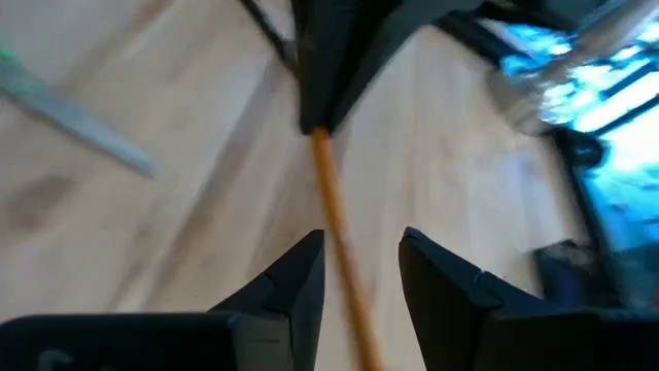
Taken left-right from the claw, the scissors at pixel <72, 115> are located 0.159m to the left.
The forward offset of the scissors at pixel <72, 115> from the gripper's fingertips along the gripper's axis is 0.093m.
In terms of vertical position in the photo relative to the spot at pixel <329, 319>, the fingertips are further up.
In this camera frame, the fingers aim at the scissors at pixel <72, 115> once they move up.
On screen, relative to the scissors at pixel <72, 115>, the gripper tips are lower.
